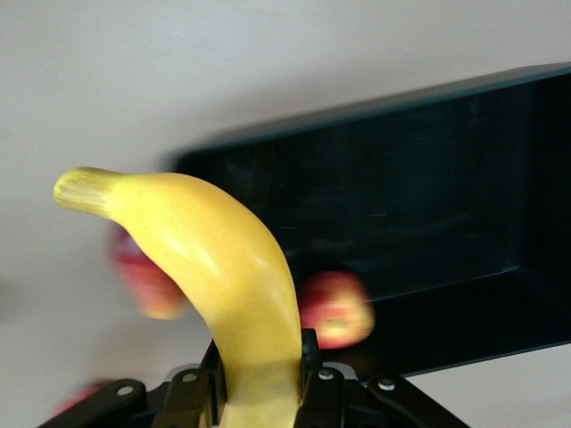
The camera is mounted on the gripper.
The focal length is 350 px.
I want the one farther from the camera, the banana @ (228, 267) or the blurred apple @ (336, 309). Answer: The blurred apple.
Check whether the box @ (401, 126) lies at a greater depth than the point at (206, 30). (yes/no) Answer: Yes.
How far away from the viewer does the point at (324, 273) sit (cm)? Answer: Approx. 37.0 centimetres.
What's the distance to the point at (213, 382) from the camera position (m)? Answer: Approx. 0.123 metres.
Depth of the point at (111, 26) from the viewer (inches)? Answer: Approx. 10.6 inches.
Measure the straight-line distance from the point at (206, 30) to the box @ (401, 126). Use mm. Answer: Approx. 186 millimetres.
